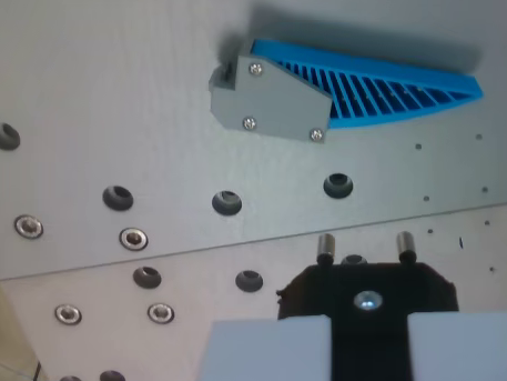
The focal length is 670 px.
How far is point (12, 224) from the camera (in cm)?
42.5
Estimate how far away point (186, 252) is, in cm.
43.7
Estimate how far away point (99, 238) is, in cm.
43.1
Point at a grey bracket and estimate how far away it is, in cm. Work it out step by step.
Location: (260, 99)
Edges: (210, 87), (329, 106)
Apparent size = √((329 − 210)² + (106 − 87)²) = 121 px
Actual size ≈ 6.1 cm
Distance from the camera = focal length × actual size ÷ apparent size = 670 × 6.1 ÷ 121 = 33.8 cm
